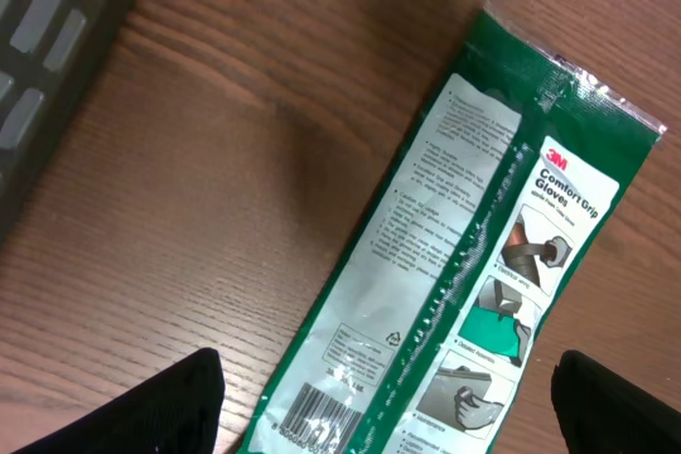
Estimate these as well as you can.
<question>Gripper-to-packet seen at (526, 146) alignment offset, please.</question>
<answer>Slide 3.3 inches to the right and 0.3 inches up.</answer>
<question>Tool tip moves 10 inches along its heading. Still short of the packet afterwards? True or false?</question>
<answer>False</answer>
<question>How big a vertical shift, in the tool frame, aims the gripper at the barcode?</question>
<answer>A correction of 4.7 inches down.</answer>
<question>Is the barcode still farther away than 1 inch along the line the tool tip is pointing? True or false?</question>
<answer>True</answer>
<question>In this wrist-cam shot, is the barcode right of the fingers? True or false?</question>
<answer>False</answer>
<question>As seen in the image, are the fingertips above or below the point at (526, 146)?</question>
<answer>In the image, the fingertips are below the point at (526, 146).</answer>
